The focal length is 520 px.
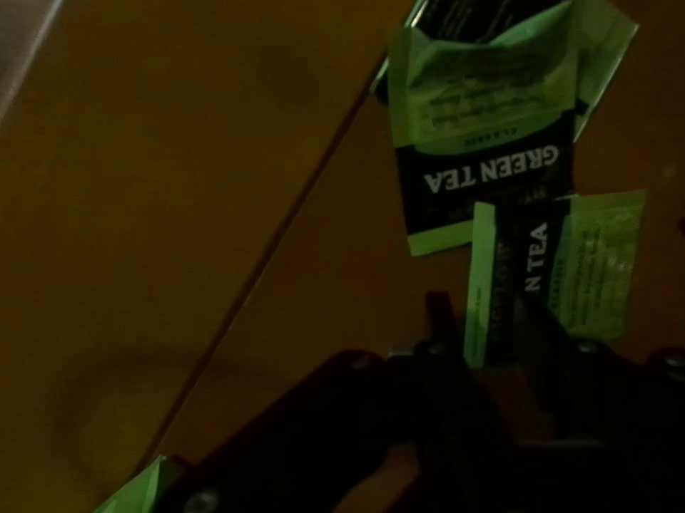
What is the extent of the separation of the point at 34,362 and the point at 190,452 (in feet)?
0.202

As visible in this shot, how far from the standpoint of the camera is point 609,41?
180mm

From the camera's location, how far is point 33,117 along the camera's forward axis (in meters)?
0.157

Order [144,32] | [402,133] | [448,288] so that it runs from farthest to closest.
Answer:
1. [448,288]
2. [402,133]
3. [144,32]

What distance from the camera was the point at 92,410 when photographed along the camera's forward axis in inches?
7.38

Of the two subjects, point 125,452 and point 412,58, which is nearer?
point 412,58

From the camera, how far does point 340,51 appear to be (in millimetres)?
166

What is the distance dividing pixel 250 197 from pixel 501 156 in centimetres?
8.9

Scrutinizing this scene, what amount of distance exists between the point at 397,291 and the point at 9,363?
0.130 meters

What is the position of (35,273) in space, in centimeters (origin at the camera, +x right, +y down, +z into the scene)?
(-9.4, 0.5, 17.0)

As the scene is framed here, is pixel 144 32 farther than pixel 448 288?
No

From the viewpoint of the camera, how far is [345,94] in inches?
6.68

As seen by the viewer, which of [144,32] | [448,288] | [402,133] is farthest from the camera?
[448,288]

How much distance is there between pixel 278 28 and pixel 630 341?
0.193m

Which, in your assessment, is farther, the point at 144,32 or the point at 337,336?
the point at 337,336

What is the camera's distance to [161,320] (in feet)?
0.598

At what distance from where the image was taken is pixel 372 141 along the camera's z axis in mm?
176

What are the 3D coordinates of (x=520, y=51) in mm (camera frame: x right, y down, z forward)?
(59, -68, 170)

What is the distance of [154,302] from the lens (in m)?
0.180

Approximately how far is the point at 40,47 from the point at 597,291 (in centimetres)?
20.9

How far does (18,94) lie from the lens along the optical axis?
155mm

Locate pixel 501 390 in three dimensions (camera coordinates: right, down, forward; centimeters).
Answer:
(6.9, 5.8, 22.0)
